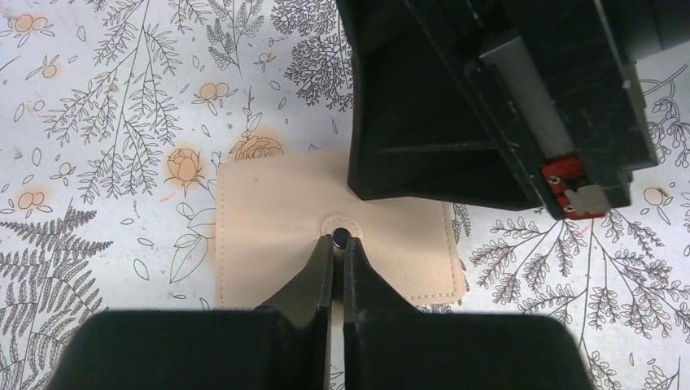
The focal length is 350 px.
[request] In this photo, does the spot at pixel (563, 197) lie less than 4.4 cm from the point the shot was taken from? (Y/N)
[reply] N
[request] Estimate the camera's range to the spot at pixel (551, 356). Measure in cm. Digits only.
[reply] 3.1
[request] 13 cm: is the spot at pixel (362, 70) farther than that from the camera? (Y/N)
[reply] N
[request] Please report the distance between the lens and the spot at pixel (361, 218). Measure in cm. Digits only.
[reply] 16.0
[request] Distance of the spot at pixel (144, 172) from the lens (cm)? Digits only.
[reply] 18.3
[request] Camera distance of the spot at pixel (121, 189) (cm)? Digits only.
[reply] 18.1
[request] please estimate depth for the spot at pixel (492, 96)
Measure in cm. Digits only.
[reply] 6.8
